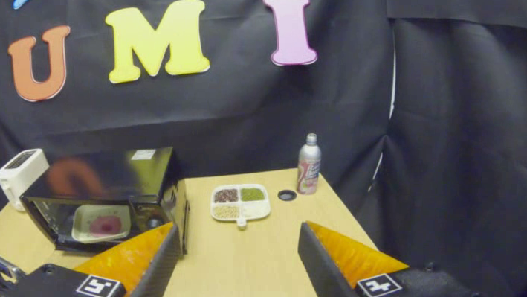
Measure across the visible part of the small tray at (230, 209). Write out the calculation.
Actual span ≈ 15.6 cm
Edge pixels: (210, 206), (270, 206)
Span in the image = 270 - 210 = 60 px
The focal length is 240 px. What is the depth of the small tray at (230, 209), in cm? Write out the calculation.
Depth = focal length × actual span / span in the image = 240 × 15.6 / 60 = 62.4 cm
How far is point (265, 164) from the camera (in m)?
0.83
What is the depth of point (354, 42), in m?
0.69
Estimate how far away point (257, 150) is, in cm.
81.4
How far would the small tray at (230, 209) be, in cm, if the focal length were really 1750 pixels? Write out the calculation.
Depth = focal length × actual span / span in the image = 1750 × 15.6 / 60 = 455.0 cm
